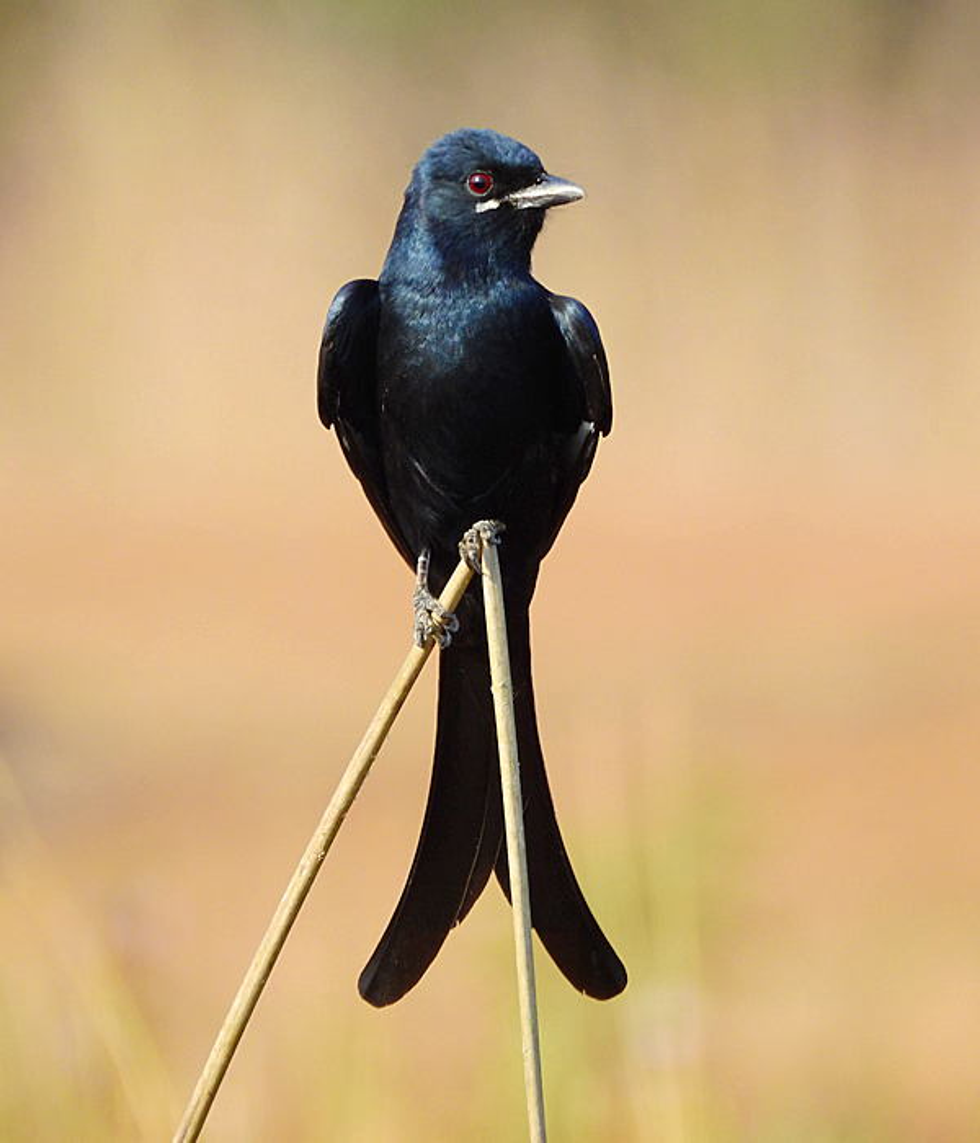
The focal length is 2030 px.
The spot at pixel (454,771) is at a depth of 0.669 metres.
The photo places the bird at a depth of 0.690 metres.
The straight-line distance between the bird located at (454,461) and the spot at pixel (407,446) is 0.019 metres.
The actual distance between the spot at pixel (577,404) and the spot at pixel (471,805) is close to 0.151 metres.
